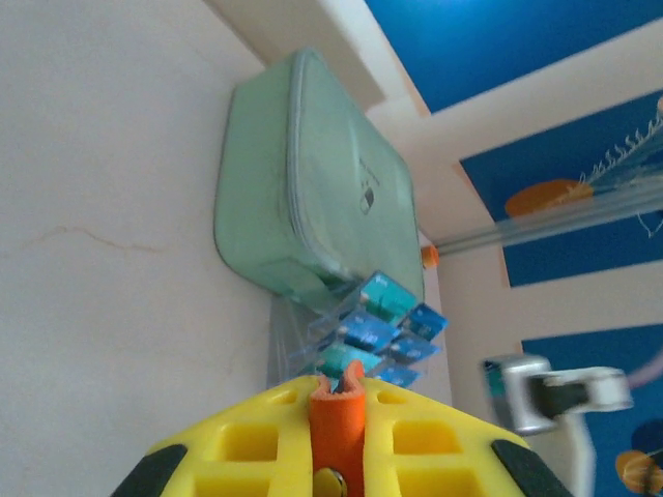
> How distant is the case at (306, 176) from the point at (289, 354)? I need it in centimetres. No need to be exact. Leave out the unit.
16
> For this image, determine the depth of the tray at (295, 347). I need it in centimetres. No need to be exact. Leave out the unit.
36
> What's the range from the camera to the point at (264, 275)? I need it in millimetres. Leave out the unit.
356
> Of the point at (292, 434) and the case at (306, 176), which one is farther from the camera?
case at (306, 176)
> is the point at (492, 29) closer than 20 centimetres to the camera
no
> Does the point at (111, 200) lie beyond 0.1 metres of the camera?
yes
